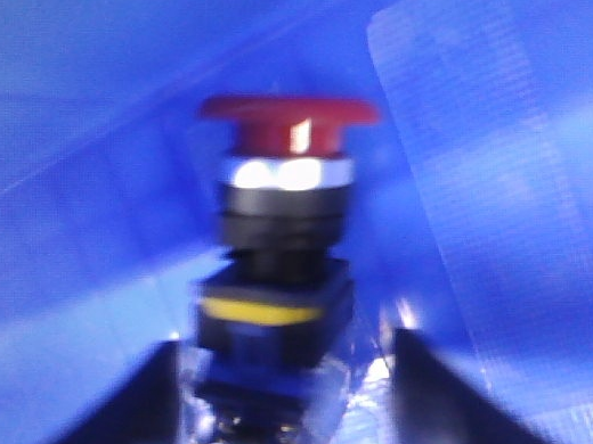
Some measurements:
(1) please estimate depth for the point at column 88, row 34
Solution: About 10.5 cm
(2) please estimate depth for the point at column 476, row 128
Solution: About 13.1 cm
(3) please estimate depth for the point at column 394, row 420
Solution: About 10.7 cm
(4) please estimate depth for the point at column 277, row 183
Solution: About 11.5 cm
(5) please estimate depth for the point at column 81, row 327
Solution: About 18.3 cm
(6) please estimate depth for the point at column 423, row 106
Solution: About 13.4 cm
